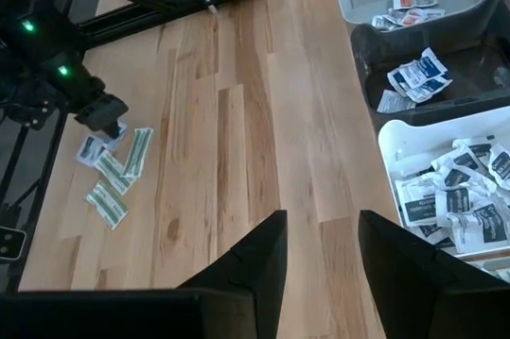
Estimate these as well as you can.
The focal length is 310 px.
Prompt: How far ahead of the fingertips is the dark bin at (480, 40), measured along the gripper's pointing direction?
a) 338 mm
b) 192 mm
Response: a) 338 mm

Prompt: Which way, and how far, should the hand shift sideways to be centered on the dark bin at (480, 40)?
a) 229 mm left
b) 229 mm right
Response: b) 229 mm right

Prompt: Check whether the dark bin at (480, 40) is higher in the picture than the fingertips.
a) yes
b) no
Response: a) yes

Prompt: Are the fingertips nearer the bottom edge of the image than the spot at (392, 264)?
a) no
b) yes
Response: a) no

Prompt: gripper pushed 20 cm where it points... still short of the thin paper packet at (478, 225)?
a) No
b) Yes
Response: a) No

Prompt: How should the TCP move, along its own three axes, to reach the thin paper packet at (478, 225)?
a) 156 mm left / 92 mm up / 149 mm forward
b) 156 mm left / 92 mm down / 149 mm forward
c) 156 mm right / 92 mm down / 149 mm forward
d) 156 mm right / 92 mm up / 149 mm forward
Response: c) 156 mm right / 92 mm down / 149 mm forward

